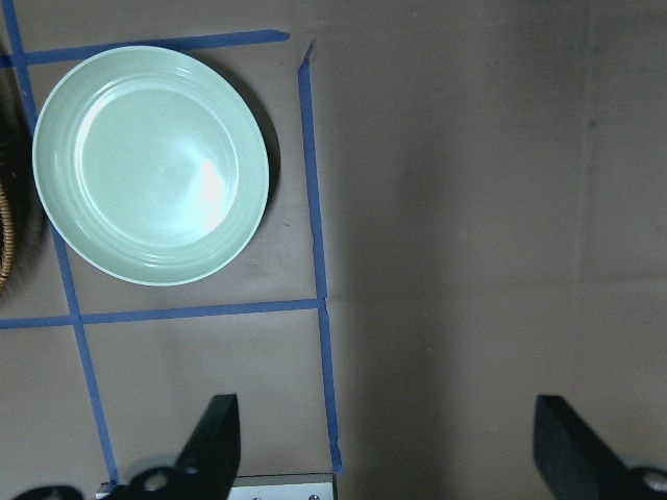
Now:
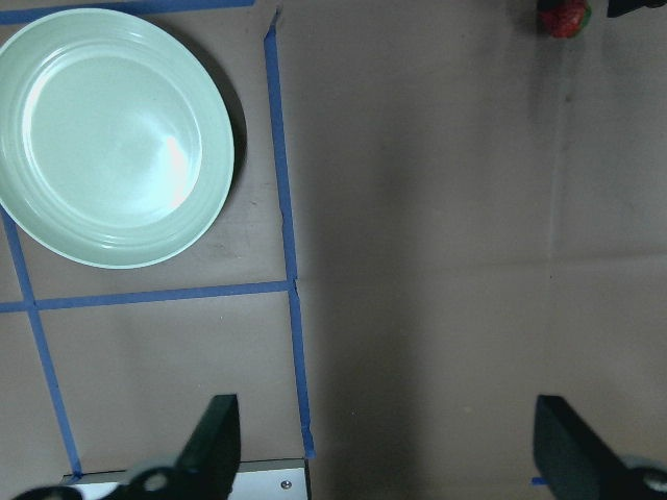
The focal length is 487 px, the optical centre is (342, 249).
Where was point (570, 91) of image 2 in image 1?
[594, 116]
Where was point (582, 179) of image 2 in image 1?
[607, 201]
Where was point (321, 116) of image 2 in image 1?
[351, 142]
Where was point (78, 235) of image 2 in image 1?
[122, 254]
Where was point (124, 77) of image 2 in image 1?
[168, 107]
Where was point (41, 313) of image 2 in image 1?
[85, 327]
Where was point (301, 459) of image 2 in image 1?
[329, 474]
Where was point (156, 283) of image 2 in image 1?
[193, 300]
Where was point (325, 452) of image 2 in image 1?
[352, 468]
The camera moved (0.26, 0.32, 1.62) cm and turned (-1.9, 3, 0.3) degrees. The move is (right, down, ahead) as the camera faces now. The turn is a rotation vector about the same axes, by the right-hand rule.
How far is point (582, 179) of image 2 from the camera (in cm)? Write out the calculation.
Match in image 1: (607, 201)
Lens distortion: small
Corrected for the turn = (607, 201) rotated by (1.9, -3, -0.3) degrees = (575, 185)
Shift in x = 575 − 582 = -7 px, too small to triangulate
Estimated depth ≈ 43.3 cm
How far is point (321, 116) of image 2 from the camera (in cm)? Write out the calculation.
Match in image 1: (351, 142)
Lens distortion: small
Corrected for the turn = (351, 142) rotated by (1.9, -3, -0.3) degrees = (325, 125)
Shift in y = 125 − 116 = 9 px, too small to triangulate
Estimated depth ≈ 40.1 cm
